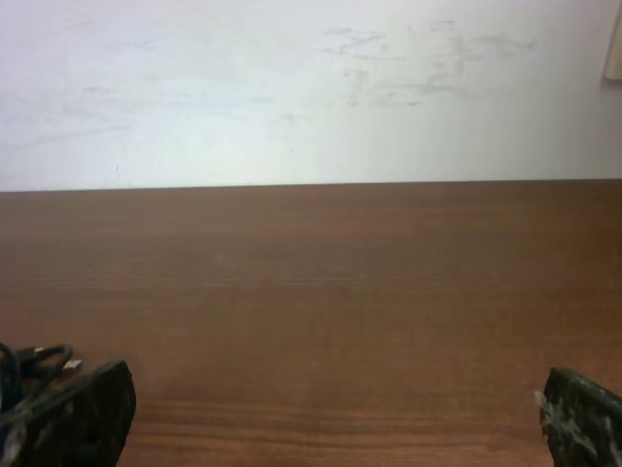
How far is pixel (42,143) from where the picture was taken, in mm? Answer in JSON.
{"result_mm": 636}
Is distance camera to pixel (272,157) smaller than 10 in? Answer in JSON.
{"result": false}
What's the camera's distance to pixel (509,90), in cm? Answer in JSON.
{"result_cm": 53.6}
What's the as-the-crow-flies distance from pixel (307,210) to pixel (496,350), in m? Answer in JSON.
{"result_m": 0.301}
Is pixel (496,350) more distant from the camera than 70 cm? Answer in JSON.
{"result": false}
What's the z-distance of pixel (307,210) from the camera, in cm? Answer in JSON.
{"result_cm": 55.0}
